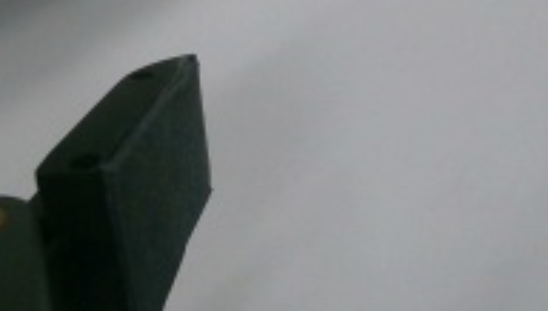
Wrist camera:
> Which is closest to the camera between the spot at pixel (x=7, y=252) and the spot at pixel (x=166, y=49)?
The spot at pixel (x=7, y=252) is in front.
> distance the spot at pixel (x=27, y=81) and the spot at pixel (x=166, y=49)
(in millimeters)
Roughly 41 millimetres in a straight line.
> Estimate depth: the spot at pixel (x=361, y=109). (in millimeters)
The depth is 205 millimetres.
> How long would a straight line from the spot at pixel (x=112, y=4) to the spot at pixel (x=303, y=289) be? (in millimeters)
About 108 millimetres, straight-line.
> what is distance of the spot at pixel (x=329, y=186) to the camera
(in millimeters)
193 millimetres.
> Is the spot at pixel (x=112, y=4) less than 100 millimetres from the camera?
no
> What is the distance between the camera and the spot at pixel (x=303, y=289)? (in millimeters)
It's about 179 millimetres away.
